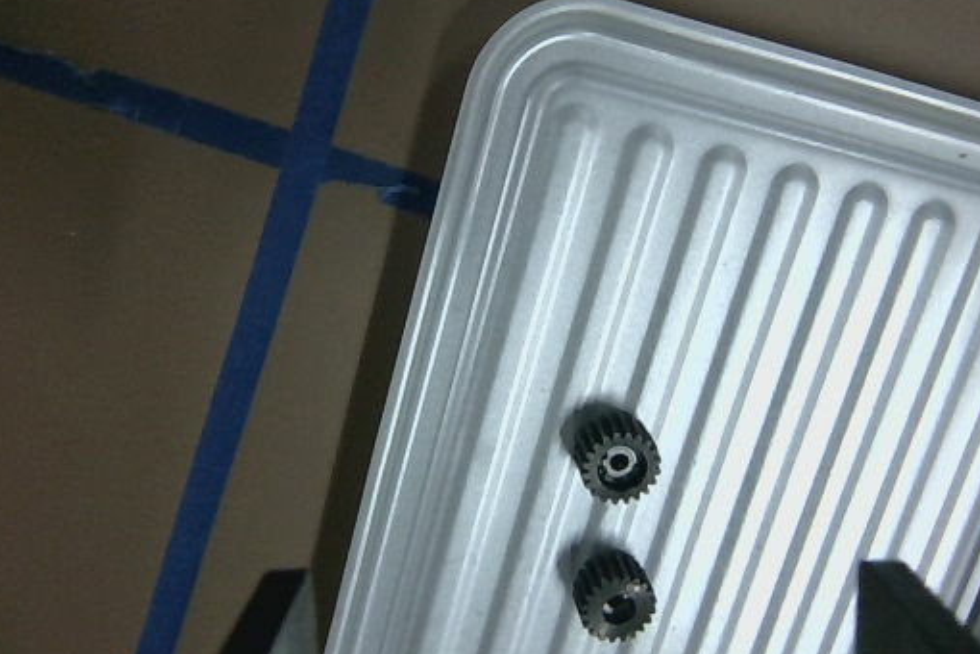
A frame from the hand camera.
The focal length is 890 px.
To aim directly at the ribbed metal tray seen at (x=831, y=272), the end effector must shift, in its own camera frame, up.
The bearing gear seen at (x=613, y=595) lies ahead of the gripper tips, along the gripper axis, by 7.7 cm.
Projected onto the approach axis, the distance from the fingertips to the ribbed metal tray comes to 8.5 cm.
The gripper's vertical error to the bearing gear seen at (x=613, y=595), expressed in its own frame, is 4.1 cm down.
